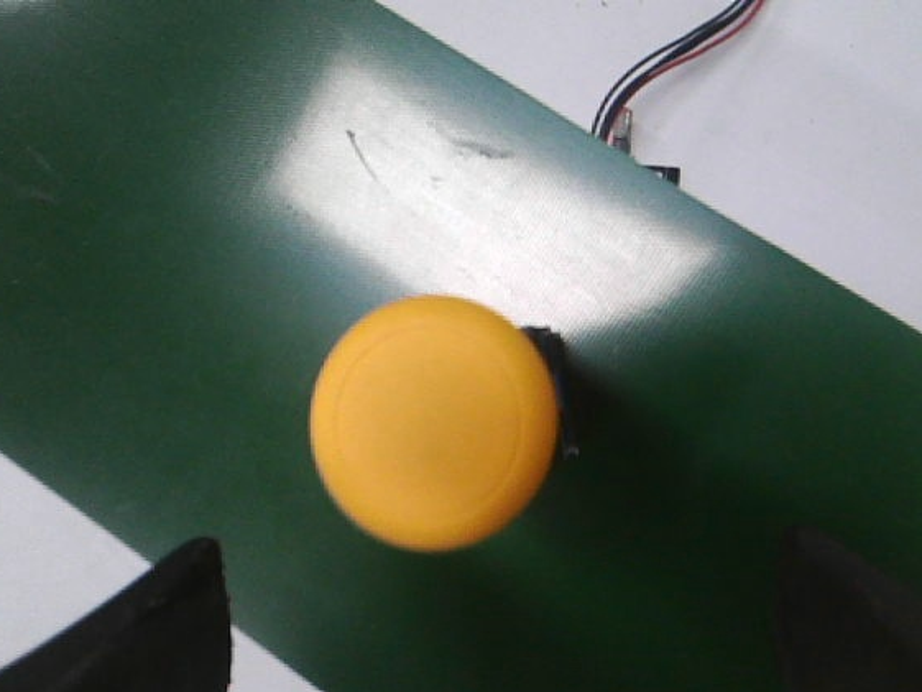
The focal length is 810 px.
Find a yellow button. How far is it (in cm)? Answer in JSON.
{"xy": [434, 410], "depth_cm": 10.4}
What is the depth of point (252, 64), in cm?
20.3
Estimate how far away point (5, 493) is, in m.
0.284
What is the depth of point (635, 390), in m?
0.191
